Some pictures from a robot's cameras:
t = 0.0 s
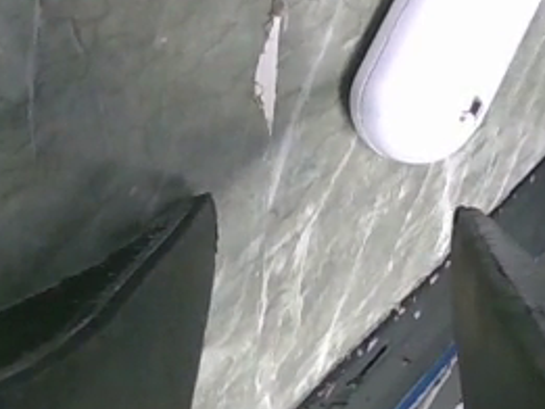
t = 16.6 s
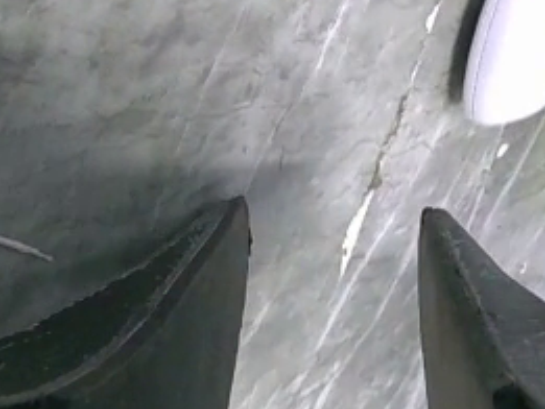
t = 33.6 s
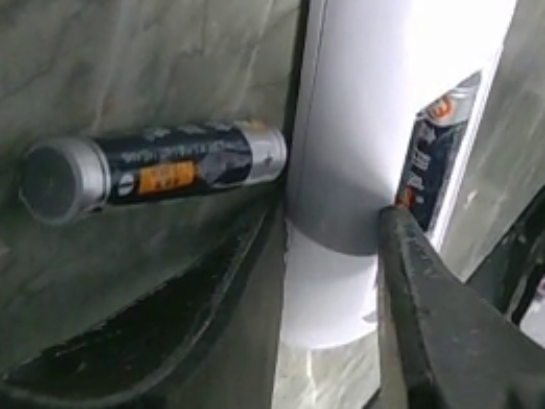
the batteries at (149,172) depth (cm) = 10.0
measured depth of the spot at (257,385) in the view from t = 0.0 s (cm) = 21.0
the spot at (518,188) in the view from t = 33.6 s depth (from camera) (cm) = 34.1
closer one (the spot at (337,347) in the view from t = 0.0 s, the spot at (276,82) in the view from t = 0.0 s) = spot at (276,82) in the view from t = 0.0 s
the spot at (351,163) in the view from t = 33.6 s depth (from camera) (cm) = 13.8
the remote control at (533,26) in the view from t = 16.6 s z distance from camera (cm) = 19.3
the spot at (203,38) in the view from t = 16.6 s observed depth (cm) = 12.8
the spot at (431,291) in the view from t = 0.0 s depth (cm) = 28.9
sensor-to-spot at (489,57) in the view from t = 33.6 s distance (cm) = 13.6
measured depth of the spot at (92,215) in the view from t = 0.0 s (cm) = 13.3
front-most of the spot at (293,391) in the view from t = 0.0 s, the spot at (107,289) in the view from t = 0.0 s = spot at (107,289) in the view from t = 0.0 s
